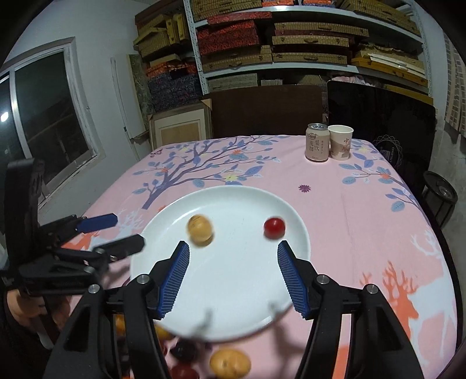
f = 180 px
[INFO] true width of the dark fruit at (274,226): 0.031 meters.
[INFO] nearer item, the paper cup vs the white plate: The white plate.
